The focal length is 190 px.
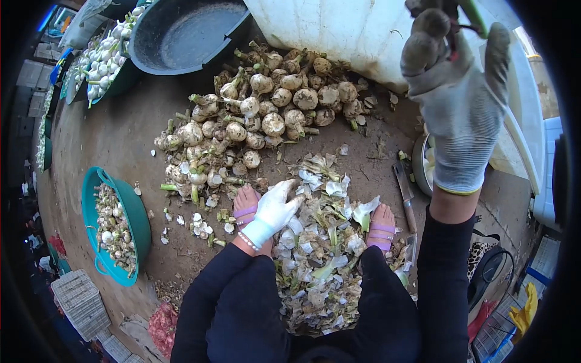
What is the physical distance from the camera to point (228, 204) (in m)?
0.587

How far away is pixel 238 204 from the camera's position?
1.704 ft

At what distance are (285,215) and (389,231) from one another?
0.346 meters

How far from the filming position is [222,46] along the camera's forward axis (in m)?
0.384

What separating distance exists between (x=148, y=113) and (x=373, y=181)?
902 mm

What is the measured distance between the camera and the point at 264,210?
36.6 centimetres

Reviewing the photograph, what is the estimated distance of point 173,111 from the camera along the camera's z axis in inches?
24.56

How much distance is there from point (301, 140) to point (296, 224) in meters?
0.240

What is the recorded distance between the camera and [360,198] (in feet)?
1.718

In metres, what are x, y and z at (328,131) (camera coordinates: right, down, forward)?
(0.133, -0.143, 0.516)

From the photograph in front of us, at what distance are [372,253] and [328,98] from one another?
0.408 metres

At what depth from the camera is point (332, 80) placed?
0.445m

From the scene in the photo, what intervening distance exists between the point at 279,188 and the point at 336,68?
36.2 centimetres

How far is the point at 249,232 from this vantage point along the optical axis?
343 millimetres

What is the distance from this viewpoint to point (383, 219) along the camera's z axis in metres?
0.483

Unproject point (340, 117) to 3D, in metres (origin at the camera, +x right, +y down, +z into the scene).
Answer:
(0.168, -0.185, 0.503)

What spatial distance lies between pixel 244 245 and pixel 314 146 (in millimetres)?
336

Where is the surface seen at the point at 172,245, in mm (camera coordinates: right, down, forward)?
(-462, 267, 649)
